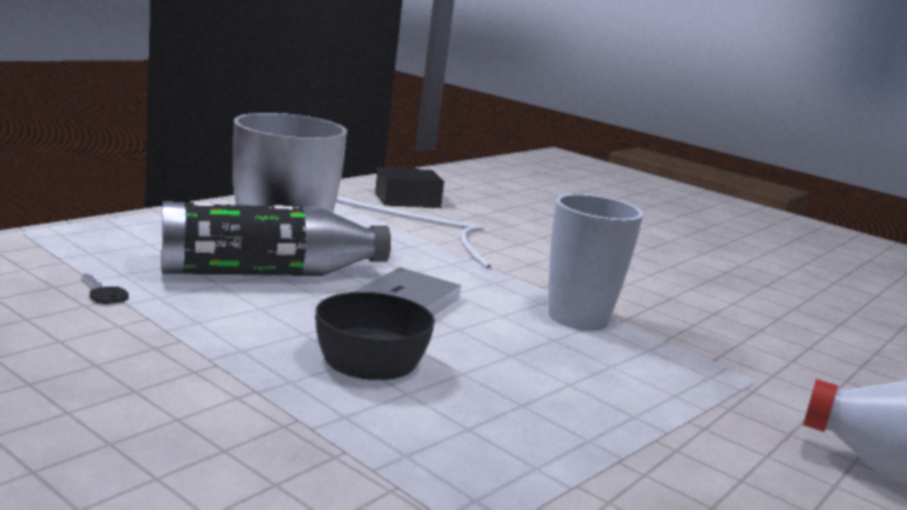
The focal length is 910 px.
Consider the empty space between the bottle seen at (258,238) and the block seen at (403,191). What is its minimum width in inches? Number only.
7.6
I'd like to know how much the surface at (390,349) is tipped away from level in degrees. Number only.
83
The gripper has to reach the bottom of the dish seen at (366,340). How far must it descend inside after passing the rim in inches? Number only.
1.0
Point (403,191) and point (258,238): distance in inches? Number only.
11.3
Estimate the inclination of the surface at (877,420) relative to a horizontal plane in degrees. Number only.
67
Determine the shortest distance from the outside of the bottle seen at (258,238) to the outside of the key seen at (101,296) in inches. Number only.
1.3
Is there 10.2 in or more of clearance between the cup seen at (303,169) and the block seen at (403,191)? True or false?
False
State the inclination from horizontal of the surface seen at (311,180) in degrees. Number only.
87
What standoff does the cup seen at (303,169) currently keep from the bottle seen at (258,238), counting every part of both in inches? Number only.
0.4
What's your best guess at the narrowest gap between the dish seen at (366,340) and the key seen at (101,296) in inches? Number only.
5.7
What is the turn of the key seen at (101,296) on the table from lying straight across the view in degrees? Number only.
47
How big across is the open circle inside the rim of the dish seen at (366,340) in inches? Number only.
3.0
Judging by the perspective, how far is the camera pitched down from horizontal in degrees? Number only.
19
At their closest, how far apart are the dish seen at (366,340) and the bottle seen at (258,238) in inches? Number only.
3.5
